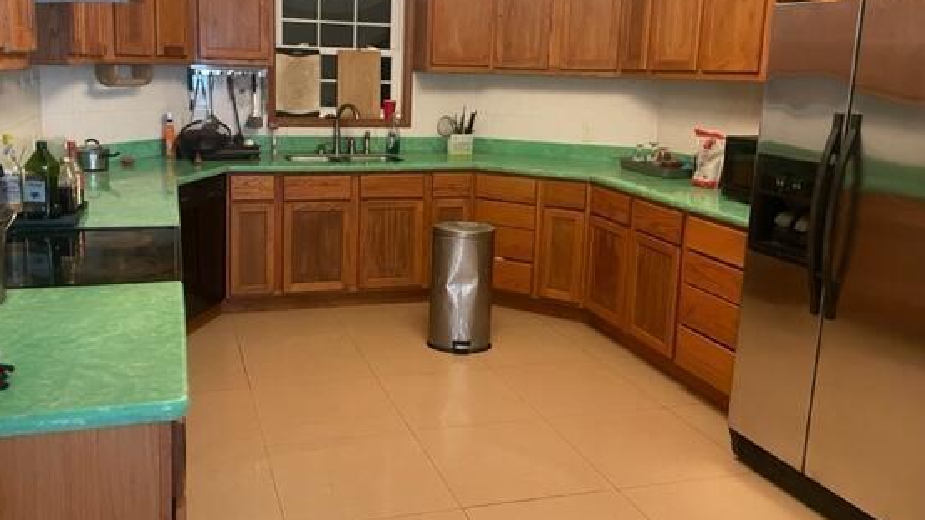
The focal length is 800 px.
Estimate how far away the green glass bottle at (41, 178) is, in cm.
307.9
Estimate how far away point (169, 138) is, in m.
4.79
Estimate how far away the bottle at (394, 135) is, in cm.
542.5
